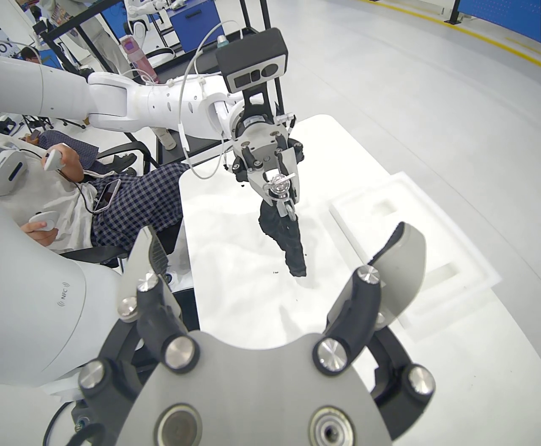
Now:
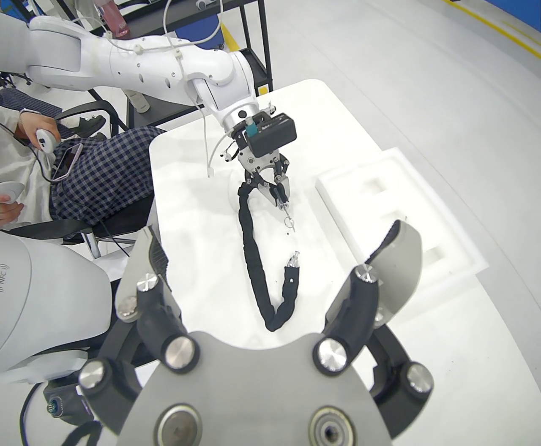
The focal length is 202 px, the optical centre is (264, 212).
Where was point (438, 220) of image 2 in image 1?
[448, 237]
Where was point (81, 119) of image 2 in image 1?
[115, 156]
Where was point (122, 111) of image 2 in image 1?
[152, 149]
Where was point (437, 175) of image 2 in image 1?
[453, 193]
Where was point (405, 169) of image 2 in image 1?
[412, 191]
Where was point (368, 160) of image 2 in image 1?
[377, 184]
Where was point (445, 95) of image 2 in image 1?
[454, 114]
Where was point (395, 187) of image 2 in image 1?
[404, 208]
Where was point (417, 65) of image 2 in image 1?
[422, 88]
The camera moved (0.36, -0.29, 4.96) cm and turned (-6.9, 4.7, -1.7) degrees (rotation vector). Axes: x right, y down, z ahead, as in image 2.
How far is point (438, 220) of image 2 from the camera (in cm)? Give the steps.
Same point in image 1: (448, 237)
Lens distortion: too large to triangulate
Depth by eye ~ 38.8 cm
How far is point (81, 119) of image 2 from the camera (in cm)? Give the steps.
Same point in image 1: (115, 156)
Lens distortion: too large to triangulate
Depth by eye ~ 130.3 cm
